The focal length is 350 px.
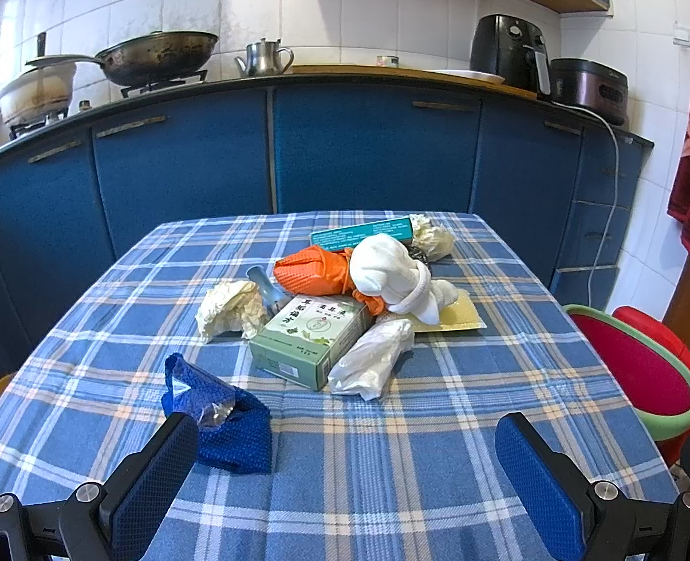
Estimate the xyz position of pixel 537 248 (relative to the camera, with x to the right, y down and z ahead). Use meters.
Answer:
(0.574, -0.105, 0.947)

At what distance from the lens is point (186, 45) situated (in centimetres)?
64.7

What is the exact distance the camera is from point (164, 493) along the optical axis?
74mm

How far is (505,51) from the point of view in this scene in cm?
81.4

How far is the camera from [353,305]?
282mm

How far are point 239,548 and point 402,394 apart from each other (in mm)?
146

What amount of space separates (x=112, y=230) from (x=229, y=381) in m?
0.618

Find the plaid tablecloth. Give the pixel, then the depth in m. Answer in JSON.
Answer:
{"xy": [386, 522], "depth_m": 0.150}

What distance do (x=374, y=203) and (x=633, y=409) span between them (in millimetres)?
654

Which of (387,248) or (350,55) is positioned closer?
(387,248)

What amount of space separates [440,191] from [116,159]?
719mm

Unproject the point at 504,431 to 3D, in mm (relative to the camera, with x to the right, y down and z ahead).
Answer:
(52, 48, 98)

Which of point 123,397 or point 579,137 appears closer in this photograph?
point 123,397

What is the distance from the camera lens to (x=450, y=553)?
0.131m

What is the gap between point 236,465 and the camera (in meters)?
0.170

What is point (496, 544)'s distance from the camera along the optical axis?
132 mm

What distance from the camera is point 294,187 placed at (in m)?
0.715

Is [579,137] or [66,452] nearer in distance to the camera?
[66,452]
